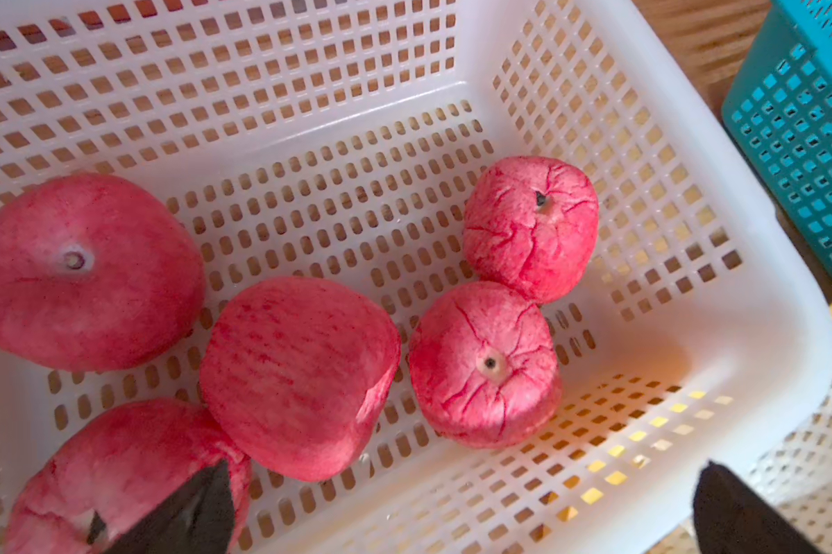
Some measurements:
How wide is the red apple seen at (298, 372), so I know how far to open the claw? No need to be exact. About 0.07 m across.
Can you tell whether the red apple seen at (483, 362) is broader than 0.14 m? no
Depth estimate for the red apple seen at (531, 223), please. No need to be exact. Roughly 0.21 m.
